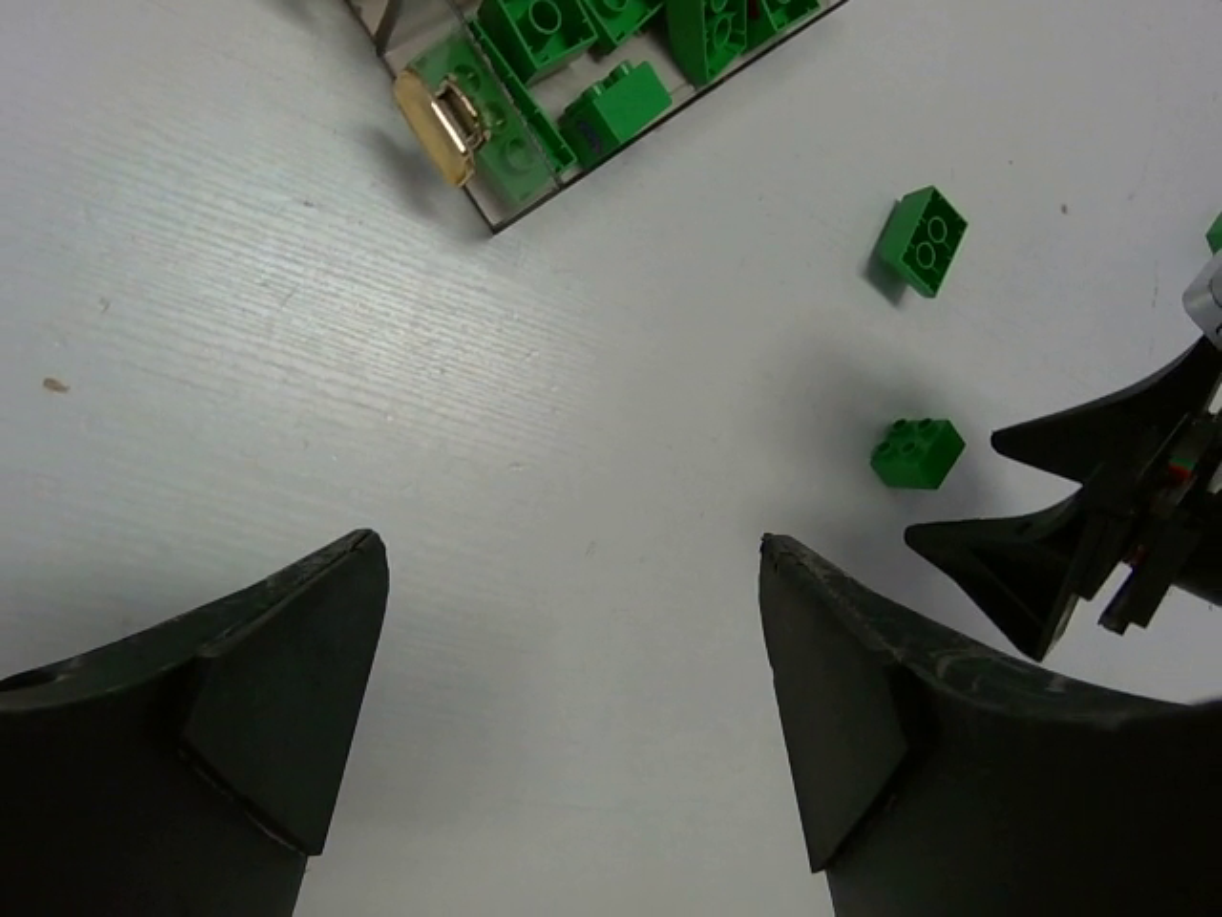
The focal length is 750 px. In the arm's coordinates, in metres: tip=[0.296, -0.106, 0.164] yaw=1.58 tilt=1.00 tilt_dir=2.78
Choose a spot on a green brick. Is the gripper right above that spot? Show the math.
Green brick: pixel (617, 106)
Where the gripper would land: (390, 516)
Gap right in the picture: about 0.074 m
Gap up in the picture: about 0.155 m
Picture right, in the arm's axes = (cos(yaw), sin(yaw)) = (cos(1.58), sin(1.58)) = (-0.009, 1.000)
Picture up, in the arm's axes = (-sin(yaw), cos(yaw)) = (-1.000, -0.009)
Move = gap right * picture right + gap up * picture up = 0.074 * (-0.009, 1.000) + 0.155 * (-1.000, -0.009) = (-0.156, 0.073) m
New position = tip + move = (0.296, -0.106) + (-0.156, 0.073) = (0.140, -0.033) m
Length of the move = sqrt((-0.156)^2 + 0.073^2) = 0.172 m
Lined up (within 0.02 m)? 0.172 >= 0.02, so no
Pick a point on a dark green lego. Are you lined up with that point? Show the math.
Dark green lego: pixel (919, 453)
Where the gripper would land: (390, 516)
Gap right in the picture: about 0.250 m
Gap up in the picture: about 0.026 m
Picture right, in the arm's axes = (cos(yaw), sin(yaw)) = (cos(1.58), sin(1.58)) = (-0.009, 1.000)
Picture up, in the arm's axes = (-sin(yaw), cos(yaw)) = (-1.000, -0.009)
Move = gap right * picture right + gap up * picture up = 0.250 * (-0.009, 1.000) + 0.026 * (-1.000, -0.009) = (-0.028, 0.250) m
New position = tip + move = (0.296, -0.106) + (-0.028, 0.250) = (0.268, 0.144) m
Length of the move = sqrt((-0.028)^2 + 0.250^2) = 0.252 m
Lined up (within 0.02 m)? 0.252 >= 0.02, so no
